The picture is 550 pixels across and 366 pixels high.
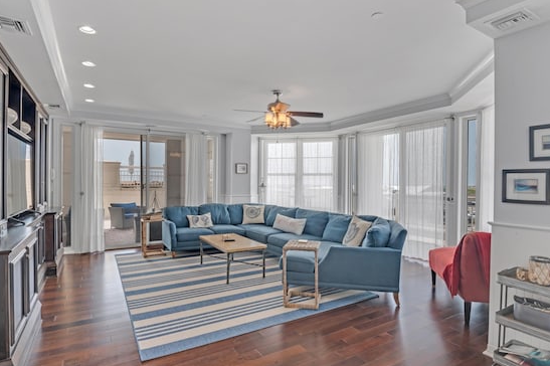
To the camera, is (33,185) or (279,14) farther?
(33,185)

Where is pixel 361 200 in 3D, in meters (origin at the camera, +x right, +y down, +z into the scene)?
(1.80, 0.37, 7.00)

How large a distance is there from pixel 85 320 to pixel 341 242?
3.21 metres

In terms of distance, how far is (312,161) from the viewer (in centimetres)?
778

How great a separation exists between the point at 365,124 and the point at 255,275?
350cm

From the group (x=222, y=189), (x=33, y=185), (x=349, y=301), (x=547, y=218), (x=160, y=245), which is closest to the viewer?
(x=547, y=218)

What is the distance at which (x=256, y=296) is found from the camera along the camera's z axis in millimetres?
3906

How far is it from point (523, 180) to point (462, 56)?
64.6 inches

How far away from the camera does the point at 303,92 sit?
4.82 metres

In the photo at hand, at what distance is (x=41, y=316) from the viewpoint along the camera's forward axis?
334cm

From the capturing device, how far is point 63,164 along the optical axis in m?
6.18

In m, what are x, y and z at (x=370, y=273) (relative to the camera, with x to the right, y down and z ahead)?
(1.04, 0.99, 3.67)

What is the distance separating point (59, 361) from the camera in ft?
8.40

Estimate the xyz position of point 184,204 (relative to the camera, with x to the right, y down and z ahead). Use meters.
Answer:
(-1.94, 0.46, 7.32)

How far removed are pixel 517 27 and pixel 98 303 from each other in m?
4.57

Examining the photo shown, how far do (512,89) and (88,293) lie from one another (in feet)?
15.4

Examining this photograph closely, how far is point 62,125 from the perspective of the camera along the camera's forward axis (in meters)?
6.11

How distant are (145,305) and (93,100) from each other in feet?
11.8

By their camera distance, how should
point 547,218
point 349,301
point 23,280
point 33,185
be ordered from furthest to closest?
1. point 33,185
2. point 349,301
3. point 23,280
4. point 547,218

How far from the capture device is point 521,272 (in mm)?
2259

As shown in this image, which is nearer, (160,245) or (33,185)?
(33,185)

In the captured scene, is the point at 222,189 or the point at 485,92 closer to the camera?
the point at 485,92

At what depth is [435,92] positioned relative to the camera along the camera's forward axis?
4.73 metres
